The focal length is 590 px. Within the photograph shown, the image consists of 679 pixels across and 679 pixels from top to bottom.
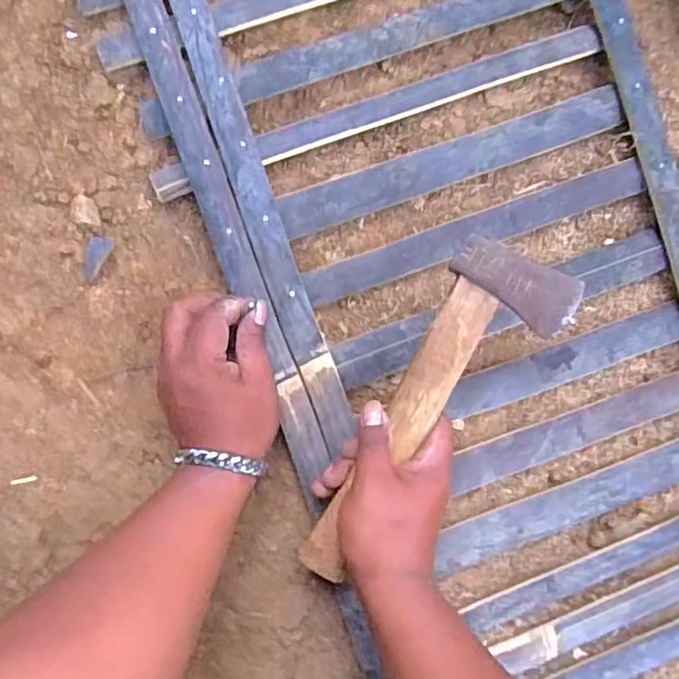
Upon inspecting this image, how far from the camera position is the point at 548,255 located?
0.500 metres

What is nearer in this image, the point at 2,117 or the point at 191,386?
the point at 191,386

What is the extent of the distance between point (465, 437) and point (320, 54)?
327mm

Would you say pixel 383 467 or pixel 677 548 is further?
pixel 677 548

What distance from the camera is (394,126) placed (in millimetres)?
481

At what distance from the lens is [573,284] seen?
1.336 ft

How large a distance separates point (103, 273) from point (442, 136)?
0.291 m

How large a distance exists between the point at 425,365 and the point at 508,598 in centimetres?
21.9

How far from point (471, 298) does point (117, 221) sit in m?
0.273

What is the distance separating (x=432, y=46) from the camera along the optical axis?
0.480 metres

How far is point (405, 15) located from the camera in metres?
0.467

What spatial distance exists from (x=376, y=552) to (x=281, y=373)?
0.148m

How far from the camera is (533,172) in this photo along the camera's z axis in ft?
1.638

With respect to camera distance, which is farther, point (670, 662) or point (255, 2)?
point (670, 662)

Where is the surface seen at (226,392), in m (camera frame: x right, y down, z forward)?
(-0.076, 0.036, 0.399)

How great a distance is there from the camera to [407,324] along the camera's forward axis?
480 millimetres

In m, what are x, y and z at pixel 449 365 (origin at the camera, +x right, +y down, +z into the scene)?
(0.078, 0.019, 0.421)

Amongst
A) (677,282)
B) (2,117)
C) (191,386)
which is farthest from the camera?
(677,282)

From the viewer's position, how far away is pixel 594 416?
494 mm

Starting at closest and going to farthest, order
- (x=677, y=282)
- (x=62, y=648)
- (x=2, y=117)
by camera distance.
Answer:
(x=62, y=648), (x=2, y=117), (x=677, y=282)

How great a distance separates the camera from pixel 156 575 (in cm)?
32.7

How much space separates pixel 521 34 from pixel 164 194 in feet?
1.050

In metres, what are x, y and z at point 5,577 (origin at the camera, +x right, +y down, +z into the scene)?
(-0.250, 0.178, 0.444)
